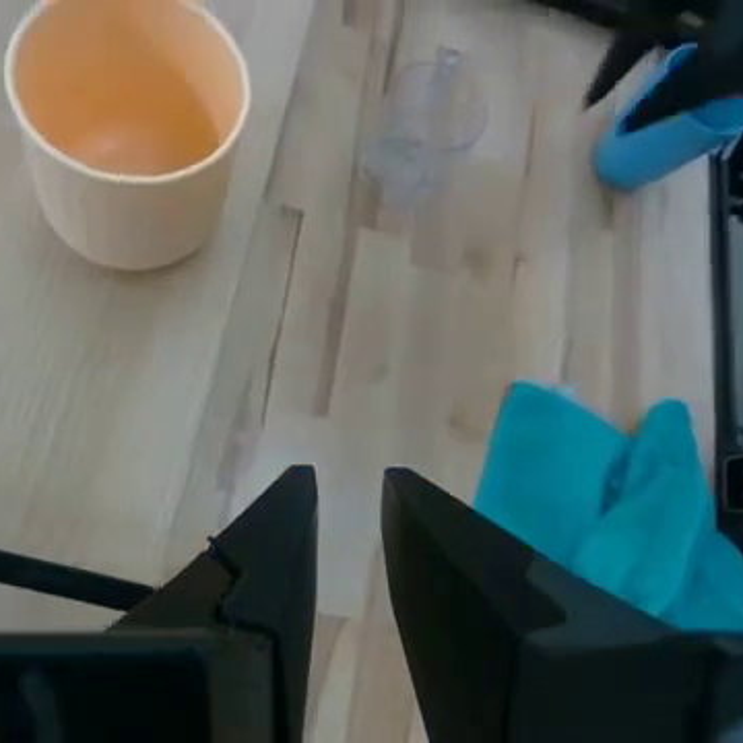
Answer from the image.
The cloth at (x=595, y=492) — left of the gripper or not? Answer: No.
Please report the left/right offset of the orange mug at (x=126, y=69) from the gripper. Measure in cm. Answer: Something like 7.8 centimeters left.
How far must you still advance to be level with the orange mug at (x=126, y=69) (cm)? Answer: Still 20.1 centimeters.
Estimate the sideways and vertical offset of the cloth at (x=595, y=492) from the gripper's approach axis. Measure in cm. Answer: Move 21.0 centimeters right and 18.7 centimeters down.
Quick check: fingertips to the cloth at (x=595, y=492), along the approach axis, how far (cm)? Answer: 33.0 centimeters in the pointing direction.
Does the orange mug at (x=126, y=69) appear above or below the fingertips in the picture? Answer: The orange mug at (x=126, y=69) appears above the fingertips in the picture.
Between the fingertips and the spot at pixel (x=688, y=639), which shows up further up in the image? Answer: The fingertips are further up in the image.
